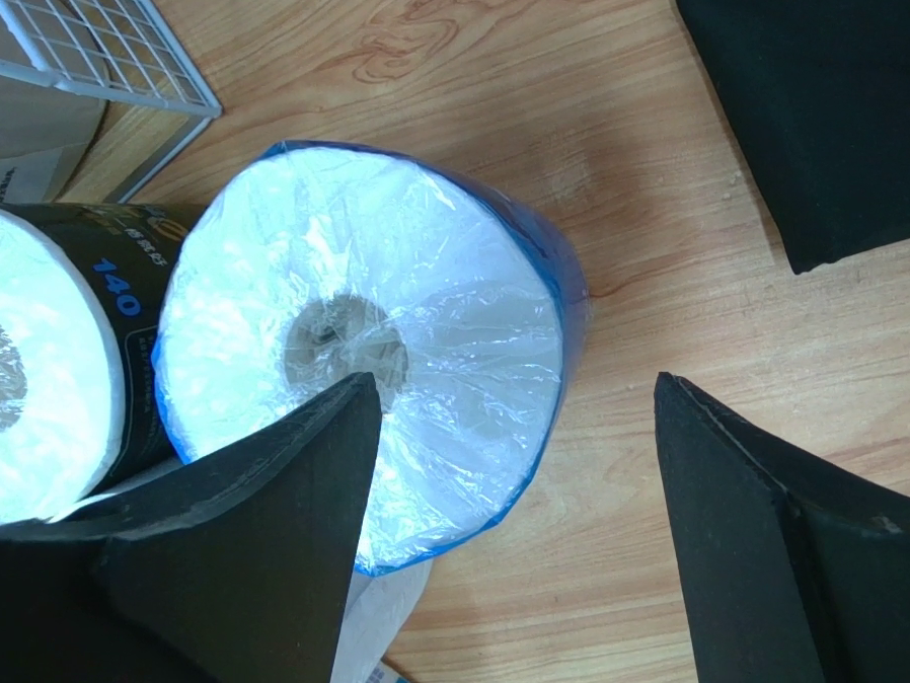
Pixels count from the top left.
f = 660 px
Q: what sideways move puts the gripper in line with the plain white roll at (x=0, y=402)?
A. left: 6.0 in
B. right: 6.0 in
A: A. left: 6.0 in
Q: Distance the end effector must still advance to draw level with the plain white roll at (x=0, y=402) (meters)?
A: 0.020 m
